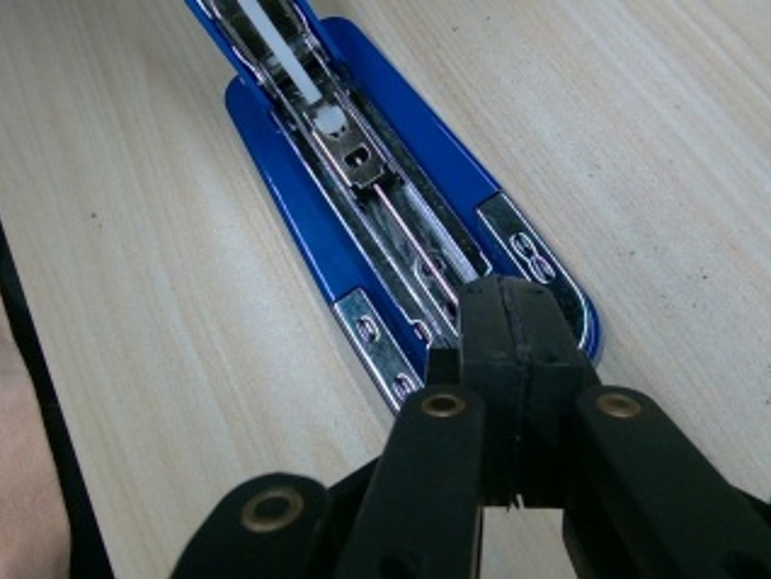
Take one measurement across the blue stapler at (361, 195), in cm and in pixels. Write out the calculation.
Real size ≈ 5.1 cm
Edge pixels: (294, 236), (454, 141)
Size in the image = √((454 − 294)² + (236 − 141)²) = 186 px
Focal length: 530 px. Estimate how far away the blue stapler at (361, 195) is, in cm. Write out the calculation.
Distance = focal length × real size ÷ size in the image = 530 × 5.1 ÷ 186 = 14.5 cm
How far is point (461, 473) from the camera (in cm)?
5.1
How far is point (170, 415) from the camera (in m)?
0.15
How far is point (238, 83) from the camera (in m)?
0.16
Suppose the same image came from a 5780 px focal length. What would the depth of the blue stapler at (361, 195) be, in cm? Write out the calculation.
Distance = focal length × real size ÷ size in the image = 5780 × 5.1 ÷ 186 = 158.5 cm
